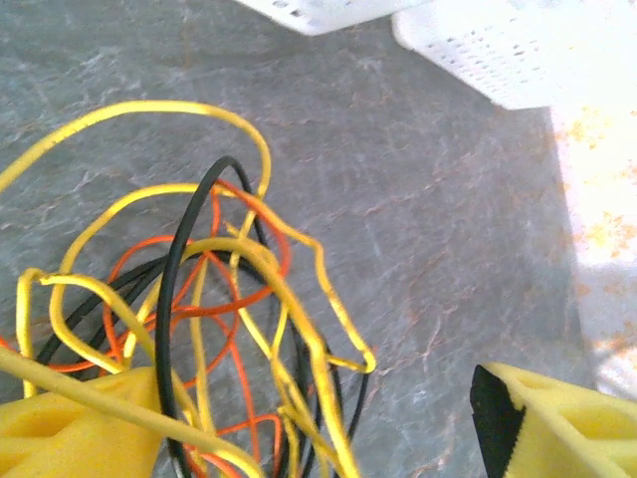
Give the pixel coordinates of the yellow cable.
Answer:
(169,104)

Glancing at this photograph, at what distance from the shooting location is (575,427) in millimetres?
67

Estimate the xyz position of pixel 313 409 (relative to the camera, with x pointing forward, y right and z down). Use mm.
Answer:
(178, 0, 77)

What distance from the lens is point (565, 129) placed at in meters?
0.533

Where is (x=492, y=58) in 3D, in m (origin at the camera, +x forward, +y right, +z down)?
(0.273, 0.126, -0.128)

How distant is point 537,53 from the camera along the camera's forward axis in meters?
0.253

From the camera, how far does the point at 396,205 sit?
0.820 ft

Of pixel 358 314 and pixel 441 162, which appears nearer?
pixel 358 314

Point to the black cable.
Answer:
(171, 290)

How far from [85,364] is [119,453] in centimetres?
5.2

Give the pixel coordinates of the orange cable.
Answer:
(236, 304)

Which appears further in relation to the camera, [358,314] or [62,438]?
[358,314]

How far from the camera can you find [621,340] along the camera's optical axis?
49.2cm

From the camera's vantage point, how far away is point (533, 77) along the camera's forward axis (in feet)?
0.962

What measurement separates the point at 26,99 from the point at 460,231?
27.4 cm

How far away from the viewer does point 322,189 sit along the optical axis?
0.679ft

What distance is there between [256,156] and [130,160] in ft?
0.185

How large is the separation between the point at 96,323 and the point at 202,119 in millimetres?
90

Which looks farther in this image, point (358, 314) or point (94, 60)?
point (358, 314)

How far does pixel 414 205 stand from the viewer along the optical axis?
0.264 m
